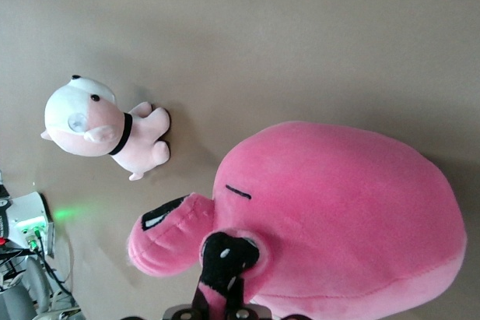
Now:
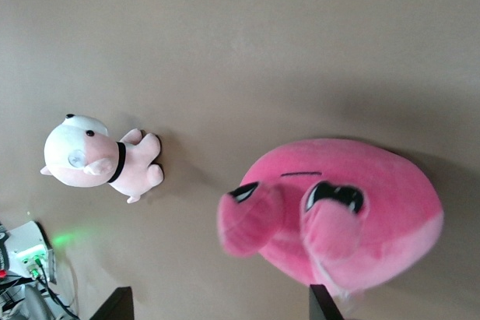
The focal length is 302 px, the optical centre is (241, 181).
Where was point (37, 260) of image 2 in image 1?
[37, 232]
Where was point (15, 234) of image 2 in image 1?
[17, 203]
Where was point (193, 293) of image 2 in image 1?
[187, 283]
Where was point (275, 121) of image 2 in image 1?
[296, 102]
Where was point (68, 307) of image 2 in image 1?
[63, 282]
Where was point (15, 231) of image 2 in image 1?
[18, 200]
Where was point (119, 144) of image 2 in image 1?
[126, 115]
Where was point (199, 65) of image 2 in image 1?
[220, 35]
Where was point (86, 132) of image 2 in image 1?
[91, 96]
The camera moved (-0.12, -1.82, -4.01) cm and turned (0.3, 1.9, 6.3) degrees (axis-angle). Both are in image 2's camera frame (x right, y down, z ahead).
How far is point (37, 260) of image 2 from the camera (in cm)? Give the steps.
In image 1: (37, 232)
Lens distortion: small
With the camera's turn undone = (37, 232) rotated by (-0.3, -1.9, -6.3) degrees = (29, 258)
Shift in x = 29 - 37 = -8 px, too small to triangulate
Depth ≈ 103.3 cm
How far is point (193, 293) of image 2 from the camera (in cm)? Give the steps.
In image 1: (187, 283)
Lens distortion: small
With the camera's turn undone = (187, 283) rotated by (-0.3, -1.9, -6.3) degrees = (188, 291)
Shift in x = 188 - 193 = -5 px, too small to triangulate
Depth ≈ 58.9 cm
